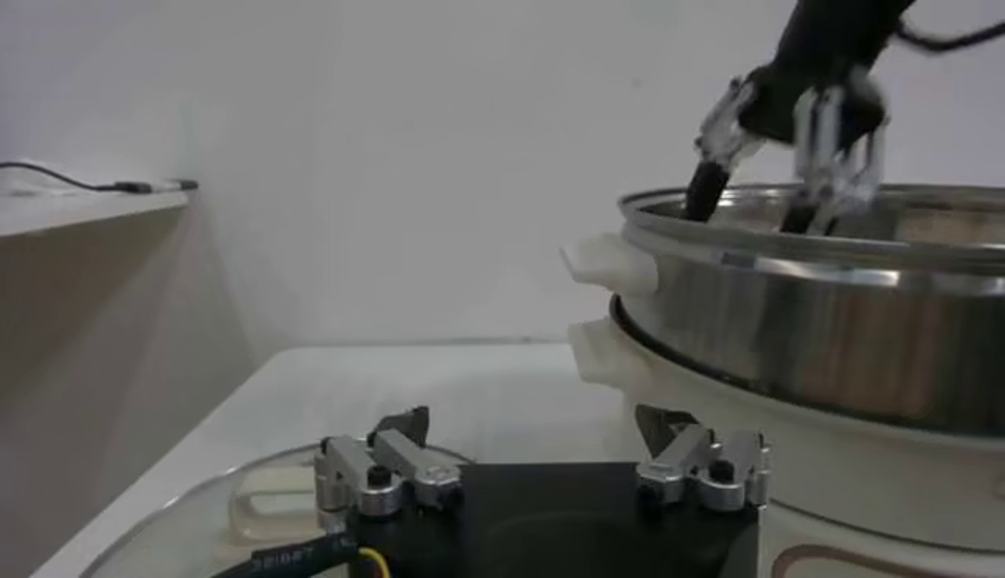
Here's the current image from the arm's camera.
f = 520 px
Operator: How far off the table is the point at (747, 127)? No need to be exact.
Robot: 263 mm
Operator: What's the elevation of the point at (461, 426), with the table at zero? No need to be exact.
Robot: 0 mm
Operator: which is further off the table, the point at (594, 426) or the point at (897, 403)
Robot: The point at (897, 403)
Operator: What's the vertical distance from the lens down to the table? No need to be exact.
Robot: 258 mm
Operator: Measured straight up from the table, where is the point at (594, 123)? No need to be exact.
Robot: 275 mm
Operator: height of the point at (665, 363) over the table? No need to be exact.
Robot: 144 mm
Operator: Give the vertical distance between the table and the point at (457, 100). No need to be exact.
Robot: 304 mm
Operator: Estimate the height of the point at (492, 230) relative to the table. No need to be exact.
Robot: 150 mm
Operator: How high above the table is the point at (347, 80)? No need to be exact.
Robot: 328 mm
